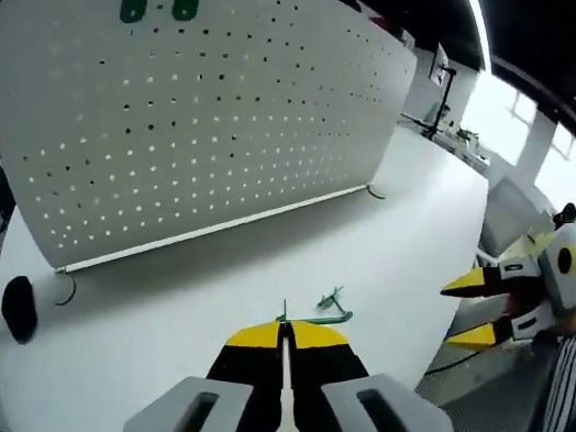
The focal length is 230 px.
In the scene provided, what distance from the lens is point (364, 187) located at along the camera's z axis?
58.9 cm

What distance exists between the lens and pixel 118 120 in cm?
17.2

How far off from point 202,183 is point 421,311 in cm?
38.6

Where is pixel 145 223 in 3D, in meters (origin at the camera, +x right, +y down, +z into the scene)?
(-0.189, 0.011, 0.269)

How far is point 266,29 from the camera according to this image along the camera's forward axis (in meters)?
0.199

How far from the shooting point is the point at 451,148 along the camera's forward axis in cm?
248.2

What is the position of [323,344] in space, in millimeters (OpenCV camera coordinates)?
(14, 49, 79)

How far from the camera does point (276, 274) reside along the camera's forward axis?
32.1 cm

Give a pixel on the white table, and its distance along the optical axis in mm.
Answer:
[148, 316], 222 mm

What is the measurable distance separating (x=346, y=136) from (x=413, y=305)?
32.2 centimetres

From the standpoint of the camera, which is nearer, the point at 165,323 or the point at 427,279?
the point at 165,323

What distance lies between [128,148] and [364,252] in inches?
15.28

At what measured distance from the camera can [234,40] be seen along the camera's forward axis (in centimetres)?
19.0

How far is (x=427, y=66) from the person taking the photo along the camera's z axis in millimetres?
3574

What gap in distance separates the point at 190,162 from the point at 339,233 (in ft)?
0.932

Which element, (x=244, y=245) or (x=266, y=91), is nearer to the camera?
(x=266, y=91)

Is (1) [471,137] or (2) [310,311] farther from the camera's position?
(1) [471,137]

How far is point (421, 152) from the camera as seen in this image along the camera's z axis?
1.138 meters
